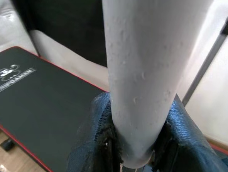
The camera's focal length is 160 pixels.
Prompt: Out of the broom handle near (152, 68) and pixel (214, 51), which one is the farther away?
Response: pixel (214, 51)

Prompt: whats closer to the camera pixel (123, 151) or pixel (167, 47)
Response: pixel (167, 47)

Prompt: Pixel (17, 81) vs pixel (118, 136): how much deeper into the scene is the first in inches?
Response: approx. 17.7 in

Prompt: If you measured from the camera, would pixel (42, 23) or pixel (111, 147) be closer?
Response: pixel (111, 147)

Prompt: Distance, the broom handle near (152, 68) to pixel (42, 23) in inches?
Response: approx. 36.1 in

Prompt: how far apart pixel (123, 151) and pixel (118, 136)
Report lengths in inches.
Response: approx. 0.4 in

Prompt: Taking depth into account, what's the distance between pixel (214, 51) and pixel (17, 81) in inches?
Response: approx. 24.3 in

